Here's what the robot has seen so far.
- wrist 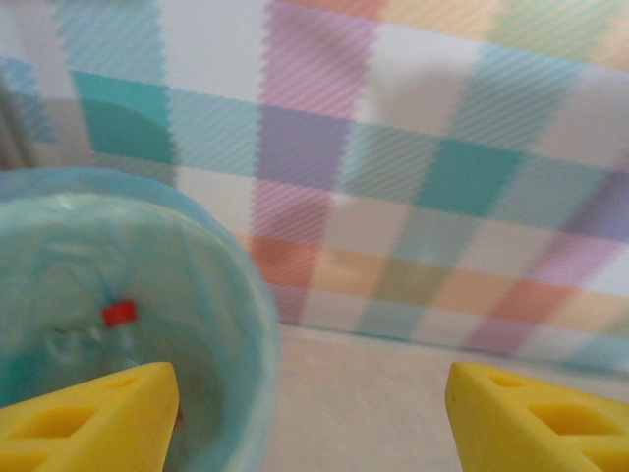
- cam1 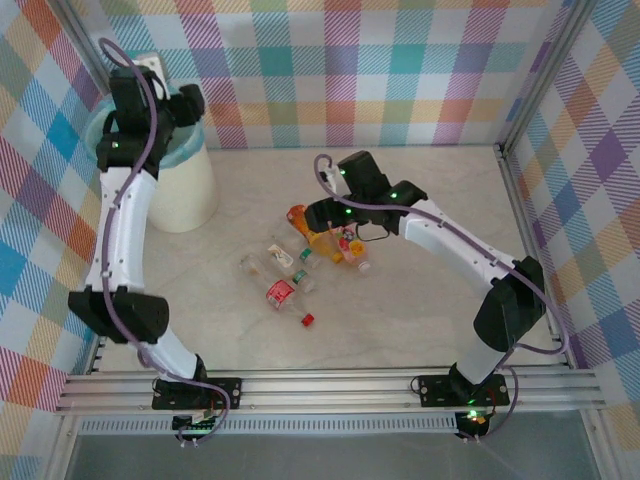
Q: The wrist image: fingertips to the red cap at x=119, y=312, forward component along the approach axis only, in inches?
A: 9.0 inches
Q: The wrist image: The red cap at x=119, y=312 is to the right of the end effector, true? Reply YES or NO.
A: NO
